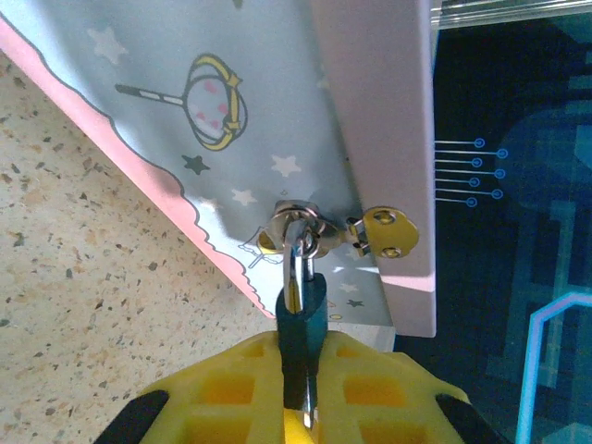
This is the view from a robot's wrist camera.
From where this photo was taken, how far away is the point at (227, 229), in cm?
Roughly 11.4 cm.
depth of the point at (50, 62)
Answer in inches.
I'd estimate 2.9 in.
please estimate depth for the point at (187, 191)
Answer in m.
0.101 m, roughly.
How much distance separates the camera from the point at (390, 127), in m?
About 0.061 m from the camera.
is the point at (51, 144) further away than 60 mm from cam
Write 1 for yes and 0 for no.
1
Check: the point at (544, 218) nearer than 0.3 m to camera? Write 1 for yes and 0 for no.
0
